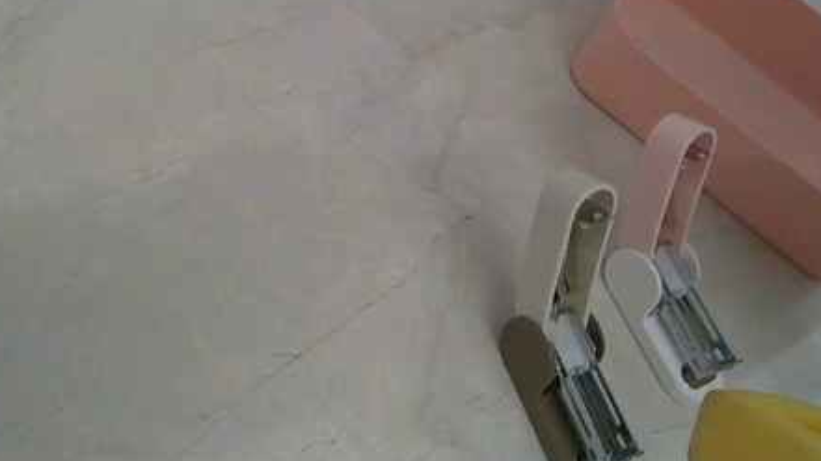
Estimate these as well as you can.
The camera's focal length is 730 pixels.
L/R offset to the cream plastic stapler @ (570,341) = 8.8 cm right
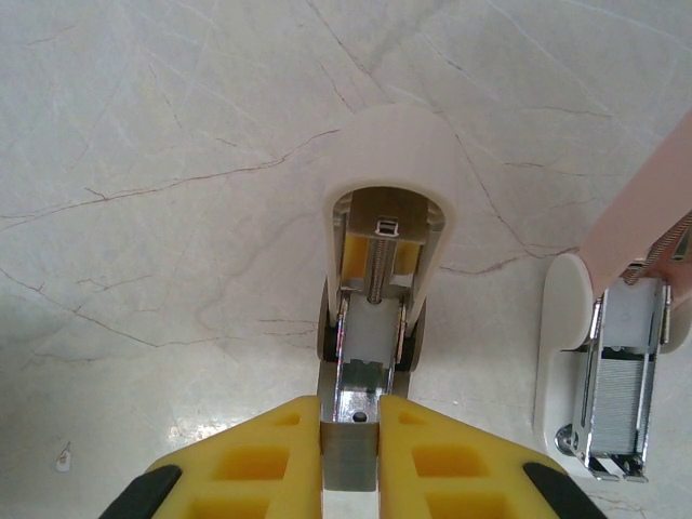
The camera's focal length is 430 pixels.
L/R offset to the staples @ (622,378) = 7.1 cm right
